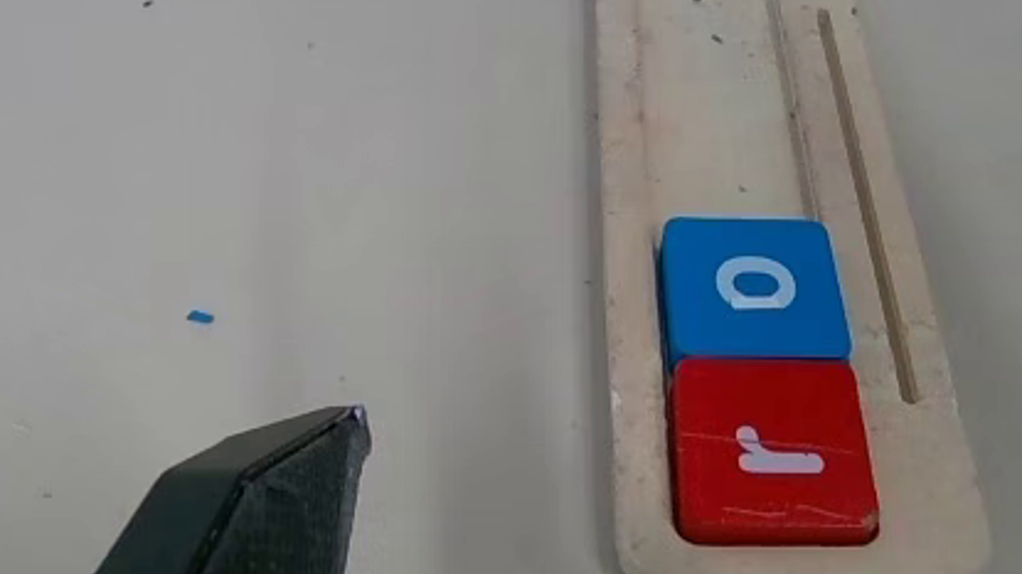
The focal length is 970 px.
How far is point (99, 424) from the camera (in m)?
0.173
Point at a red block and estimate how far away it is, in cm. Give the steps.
Position in the image: (767, 429)
Edges: (673, 452), (868, 452)
Size in the image = 868 - 673 = 195 px
Physical size ~ 3.3 cm
Distance = focal length * physical size / size in the image = 970 * 3.3 / 195 = 16.4 cm
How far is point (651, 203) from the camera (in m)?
0.206
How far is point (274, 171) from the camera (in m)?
0.206
